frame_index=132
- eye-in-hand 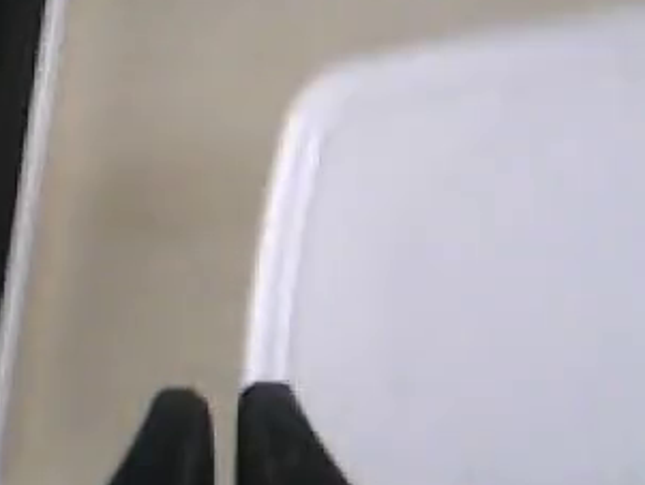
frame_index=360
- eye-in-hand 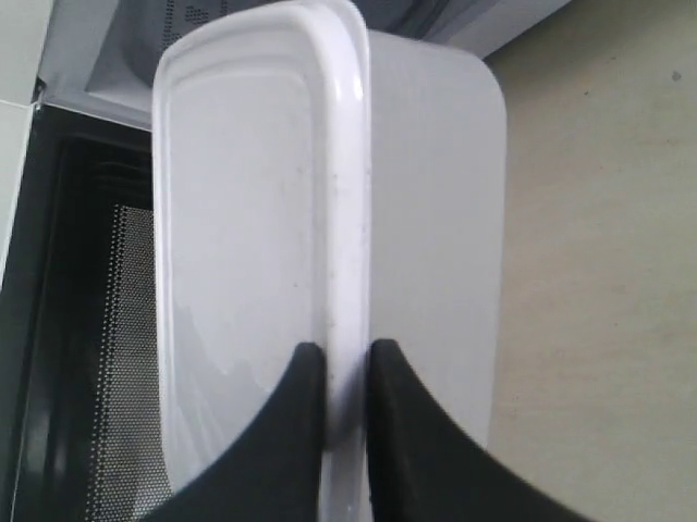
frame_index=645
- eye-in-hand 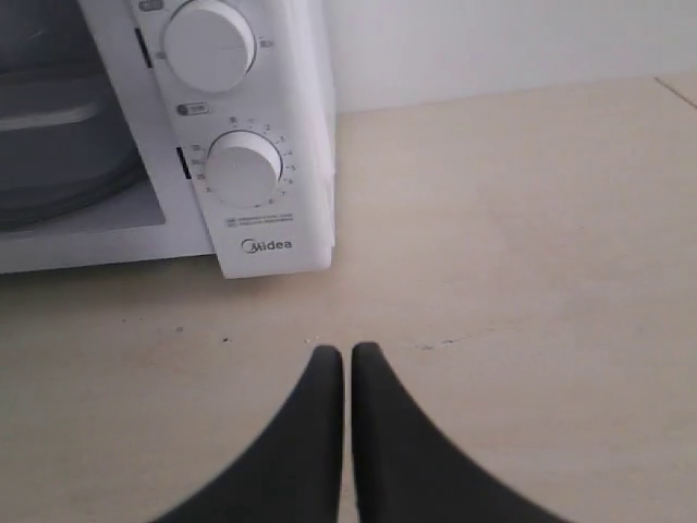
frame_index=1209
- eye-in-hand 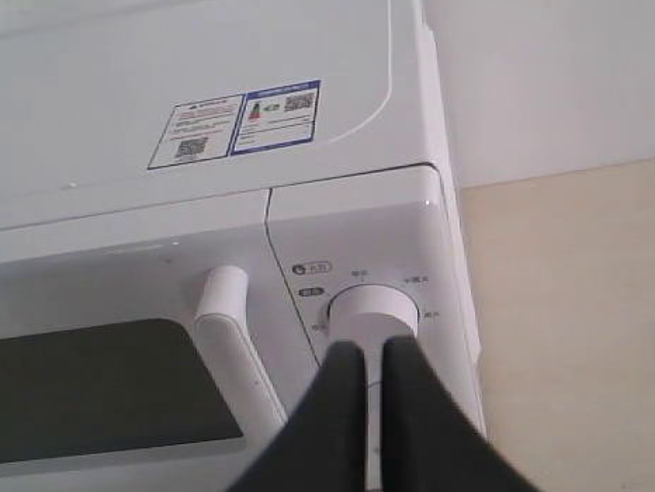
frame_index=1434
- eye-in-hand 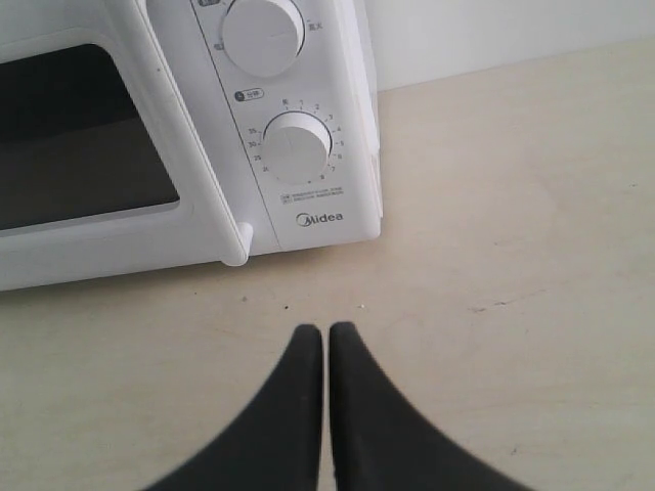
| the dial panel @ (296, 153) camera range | 33.4 centimeters |
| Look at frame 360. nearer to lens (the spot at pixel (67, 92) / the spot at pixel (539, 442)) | the spot at pixel (539, 442) |
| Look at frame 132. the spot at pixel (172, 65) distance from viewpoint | 42.6 centimeters |
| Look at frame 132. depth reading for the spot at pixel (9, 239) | 43.5 centimeters |
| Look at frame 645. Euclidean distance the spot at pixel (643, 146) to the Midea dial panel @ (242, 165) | 41.1 centimeters |
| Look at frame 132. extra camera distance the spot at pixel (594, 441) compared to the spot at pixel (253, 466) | 18.7 centimeters |
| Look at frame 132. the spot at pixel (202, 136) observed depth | 40.3 centimeters |
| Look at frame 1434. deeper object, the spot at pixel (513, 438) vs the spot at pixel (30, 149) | the spot at pixel (30, 149) |
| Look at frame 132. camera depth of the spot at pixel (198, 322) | 37.5 centimeters |
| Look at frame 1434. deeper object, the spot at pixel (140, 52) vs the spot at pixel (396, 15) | the spot at pixel (396, 15) |
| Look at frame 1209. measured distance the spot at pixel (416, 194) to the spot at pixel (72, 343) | 21.1 centimeters |
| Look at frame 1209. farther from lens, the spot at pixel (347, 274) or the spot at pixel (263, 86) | the spot at pixel (263, 86) |
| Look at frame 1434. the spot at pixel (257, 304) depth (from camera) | 39.5 centimeters |
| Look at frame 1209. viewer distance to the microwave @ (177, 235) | 33.2 centimeters |
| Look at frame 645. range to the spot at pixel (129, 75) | 30.7 centimeters |
